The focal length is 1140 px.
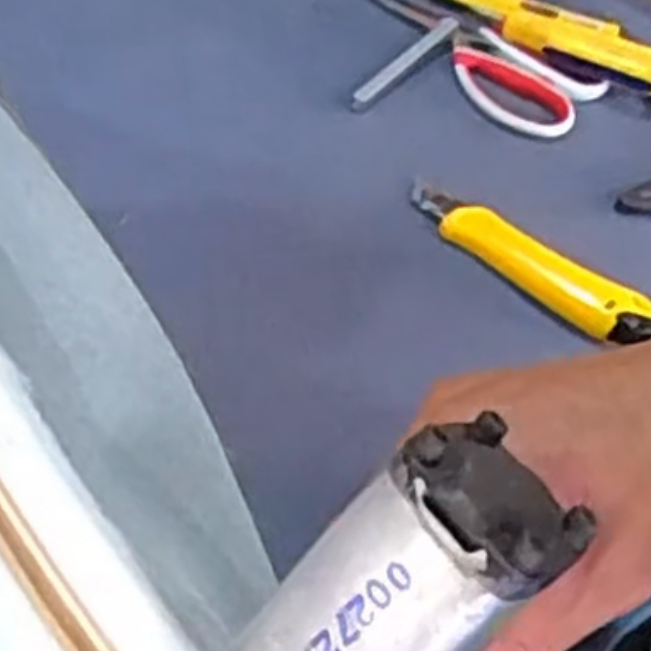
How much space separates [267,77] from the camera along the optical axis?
760mm

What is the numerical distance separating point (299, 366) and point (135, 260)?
11.7 centimetres

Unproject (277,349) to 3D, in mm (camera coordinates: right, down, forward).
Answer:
(-27, 13, 641)

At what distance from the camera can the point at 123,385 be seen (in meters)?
0.393

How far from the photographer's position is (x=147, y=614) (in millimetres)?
347

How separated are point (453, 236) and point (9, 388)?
375mm

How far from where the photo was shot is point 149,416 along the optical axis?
1.284 ft

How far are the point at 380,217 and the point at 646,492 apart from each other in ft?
1.357

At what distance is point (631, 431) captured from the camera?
1.032 feet

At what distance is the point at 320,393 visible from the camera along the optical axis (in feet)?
2.047

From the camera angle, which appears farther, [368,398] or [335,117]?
[335,117]

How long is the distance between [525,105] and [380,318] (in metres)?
0.204

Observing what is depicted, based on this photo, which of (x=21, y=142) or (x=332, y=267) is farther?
(x=332, y=267)

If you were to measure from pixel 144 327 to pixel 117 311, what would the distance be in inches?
0.47

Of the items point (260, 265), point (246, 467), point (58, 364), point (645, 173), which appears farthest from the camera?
point (645, 173)

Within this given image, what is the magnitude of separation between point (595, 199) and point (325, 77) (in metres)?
0.194

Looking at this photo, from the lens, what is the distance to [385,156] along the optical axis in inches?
28.99

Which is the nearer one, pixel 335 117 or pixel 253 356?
pixel 253 356

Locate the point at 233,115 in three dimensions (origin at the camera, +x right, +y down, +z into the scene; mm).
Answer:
(-61, -138, 738)

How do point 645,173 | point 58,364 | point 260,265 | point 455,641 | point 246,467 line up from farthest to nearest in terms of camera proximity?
point 645,173 > point 260,265 > point 246,467 > point 58,364 > point 455,641

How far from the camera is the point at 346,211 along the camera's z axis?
27.91 inches

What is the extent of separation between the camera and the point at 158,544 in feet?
1.253

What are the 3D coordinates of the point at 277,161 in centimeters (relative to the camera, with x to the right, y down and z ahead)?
(-3.1, -10.5, 72.3)
